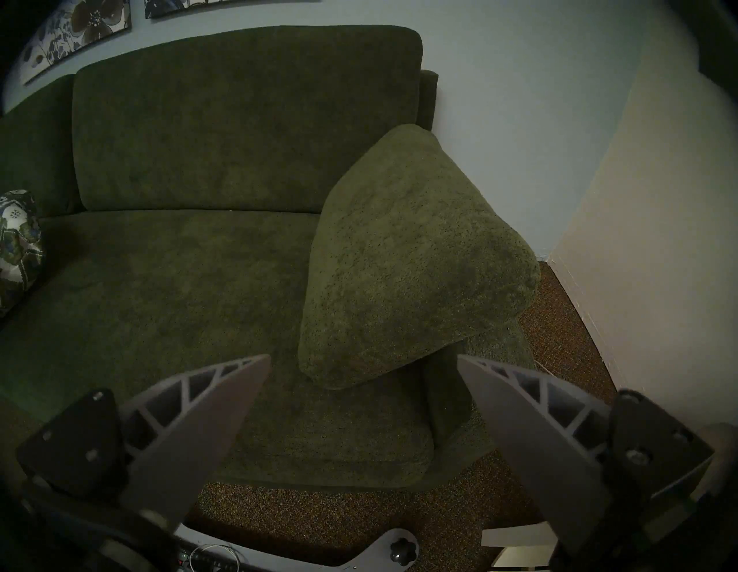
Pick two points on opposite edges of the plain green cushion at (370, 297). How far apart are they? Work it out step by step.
Actual span ~ 28.9 cm
Opposite edges: (299, 360), (484, 198)
Apparent span = sqrt((484 - 299)**2 + (360 - 198)**2) = 246 px
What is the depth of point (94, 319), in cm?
42.8
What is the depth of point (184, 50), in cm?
54.5
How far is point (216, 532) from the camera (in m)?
0.612
